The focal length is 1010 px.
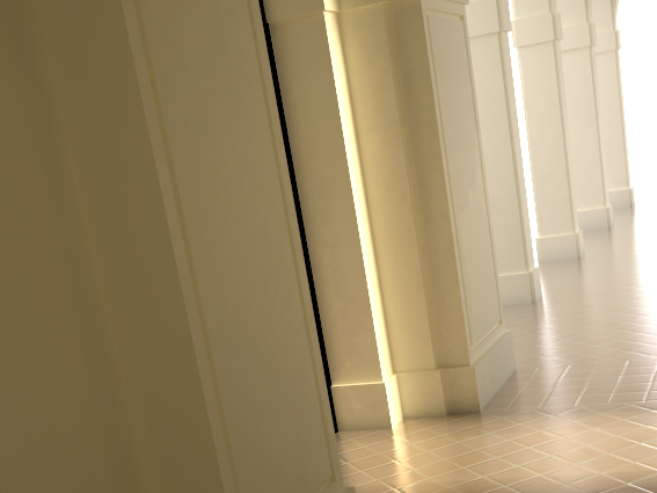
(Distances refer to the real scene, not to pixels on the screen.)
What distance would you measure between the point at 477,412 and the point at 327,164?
2.56 metres

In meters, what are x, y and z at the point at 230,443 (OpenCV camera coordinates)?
(-0.50, 0.99, 5.07)

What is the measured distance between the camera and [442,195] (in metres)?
8.98

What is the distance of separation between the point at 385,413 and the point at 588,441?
6.51ft

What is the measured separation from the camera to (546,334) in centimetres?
1187

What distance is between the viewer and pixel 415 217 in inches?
357

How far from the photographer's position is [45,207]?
475 centimetres

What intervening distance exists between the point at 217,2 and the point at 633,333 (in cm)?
719

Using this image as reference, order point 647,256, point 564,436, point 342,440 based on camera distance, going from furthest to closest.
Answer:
point 647,256 → point 342,440 → point 564,436

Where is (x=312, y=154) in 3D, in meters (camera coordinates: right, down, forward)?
(-0.14, -0.76, 8.96)

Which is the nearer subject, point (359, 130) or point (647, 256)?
point (359, 130)

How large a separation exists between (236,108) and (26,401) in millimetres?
2013

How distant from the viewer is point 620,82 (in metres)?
24.4

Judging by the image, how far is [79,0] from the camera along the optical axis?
4826 mm

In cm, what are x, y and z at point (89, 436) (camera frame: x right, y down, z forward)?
(-114, 90, 477)

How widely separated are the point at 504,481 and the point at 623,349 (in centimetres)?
387

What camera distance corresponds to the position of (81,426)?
15.5 feet

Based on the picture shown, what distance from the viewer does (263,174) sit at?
5.80 meters

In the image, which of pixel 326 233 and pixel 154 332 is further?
pixel 326 233

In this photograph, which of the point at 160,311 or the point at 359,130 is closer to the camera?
the point at 160,311

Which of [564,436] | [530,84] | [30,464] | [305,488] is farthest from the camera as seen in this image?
[530,84]

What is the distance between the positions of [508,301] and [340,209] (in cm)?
588

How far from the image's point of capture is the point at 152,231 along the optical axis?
4871mm
